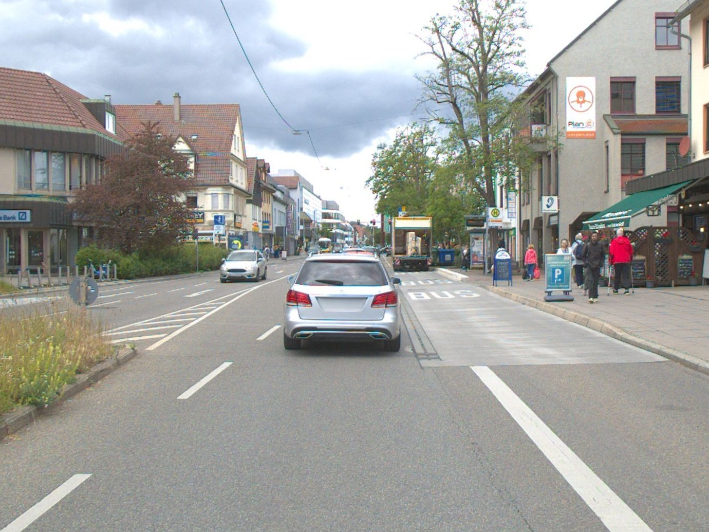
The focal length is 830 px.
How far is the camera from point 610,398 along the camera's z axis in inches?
340

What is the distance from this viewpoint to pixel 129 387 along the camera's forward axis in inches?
369

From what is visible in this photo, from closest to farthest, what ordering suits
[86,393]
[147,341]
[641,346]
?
1. [86,393]
2. [641,346]
3. [147,341]

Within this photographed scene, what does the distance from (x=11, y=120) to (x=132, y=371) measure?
1628 inches

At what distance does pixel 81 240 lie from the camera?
51167 mm

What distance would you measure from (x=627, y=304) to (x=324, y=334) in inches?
391

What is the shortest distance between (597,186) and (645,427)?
37.0 meters

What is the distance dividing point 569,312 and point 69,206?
3418 centimetres

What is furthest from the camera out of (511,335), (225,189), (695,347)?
(225,189)

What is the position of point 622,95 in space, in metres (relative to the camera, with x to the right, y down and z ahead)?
(13.89, -8.40, 42.55)

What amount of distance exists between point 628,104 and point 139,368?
41.0 meters

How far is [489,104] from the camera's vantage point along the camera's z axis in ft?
135

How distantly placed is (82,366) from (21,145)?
4128 cm

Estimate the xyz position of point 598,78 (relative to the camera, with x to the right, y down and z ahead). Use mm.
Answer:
(12569, -9192, 42405)

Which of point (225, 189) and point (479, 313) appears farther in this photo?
point (225, 189)

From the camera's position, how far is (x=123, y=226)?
4479 cm

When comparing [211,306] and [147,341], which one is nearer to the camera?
[147,341]

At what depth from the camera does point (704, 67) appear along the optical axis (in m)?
30.2

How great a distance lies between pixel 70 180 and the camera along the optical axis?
49.6 metres

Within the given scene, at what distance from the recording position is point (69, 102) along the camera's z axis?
170ft

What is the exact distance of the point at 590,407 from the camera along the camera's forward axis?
827cm

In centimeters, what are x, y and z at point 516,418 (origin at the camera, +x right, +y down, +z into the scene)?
(152, 136, 775)

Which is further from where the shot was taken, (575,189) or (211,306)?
(575,189)
